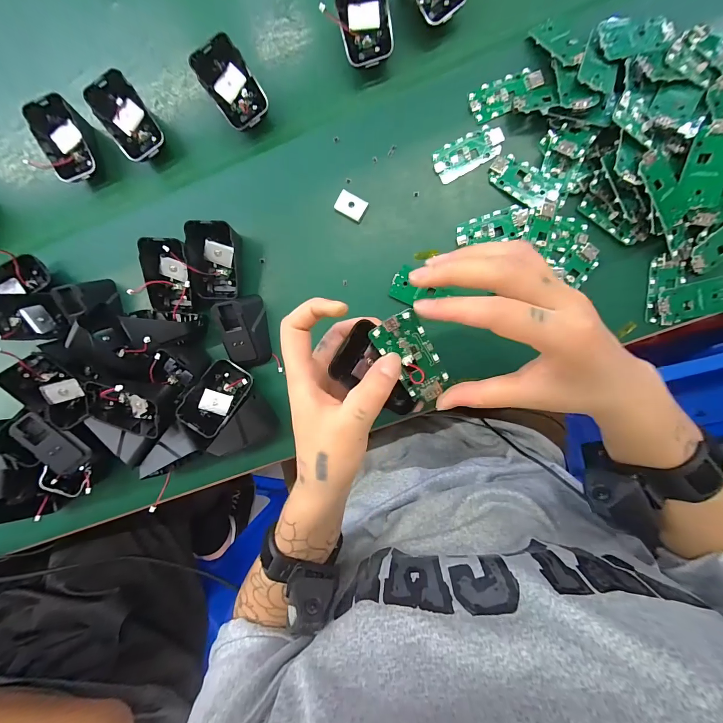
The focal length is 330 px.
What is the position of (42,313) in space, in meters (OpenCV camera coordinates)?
(-0.321, -0.048, 0.328)

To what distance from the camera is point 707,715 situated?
0.459ft

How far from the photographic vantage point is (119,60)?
0.503m

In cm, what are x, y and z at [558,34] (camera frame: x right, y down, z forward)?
(17.4, -28.9, 28.7)

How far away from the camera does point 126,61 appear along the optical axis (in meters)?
0.503

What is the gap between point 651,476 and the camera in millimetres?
231

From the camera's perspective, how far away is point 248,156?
341mm

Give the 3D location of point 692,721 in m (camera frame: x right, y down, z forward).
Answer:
(0.142, 0.154, 0.140)

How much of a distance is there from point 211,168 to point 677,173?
43.7cm

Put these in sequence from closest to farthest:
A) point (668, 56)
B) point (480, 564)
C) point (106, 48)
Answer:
point (480, 564) → point (668, 56) → point (106, 48)

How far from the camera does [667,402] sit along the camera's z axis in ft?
0.717

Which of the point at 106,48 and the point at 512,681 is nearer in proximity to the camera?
the point at 512,681

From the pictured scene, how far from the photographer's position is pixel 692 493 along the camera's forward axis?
22.1 centimetres

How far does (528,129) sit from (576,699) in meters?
0.408

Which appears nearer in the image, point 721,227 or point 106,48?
point 721,227

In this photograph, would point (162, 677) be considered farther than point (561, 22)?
Yes

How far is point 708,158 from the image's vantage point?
269 mm

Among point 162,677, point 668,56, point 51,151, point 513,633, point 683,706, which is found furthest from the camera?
point 162,677

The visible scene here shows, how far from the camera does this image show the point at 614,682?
15.8cm

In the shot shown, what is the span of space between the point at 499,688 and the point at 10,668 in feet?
1.914

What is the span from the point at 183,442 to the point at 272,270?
0.189 metres

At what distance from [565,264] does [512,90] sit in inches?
6.56

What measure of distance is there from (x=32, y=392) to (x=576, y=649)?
0.444 metres
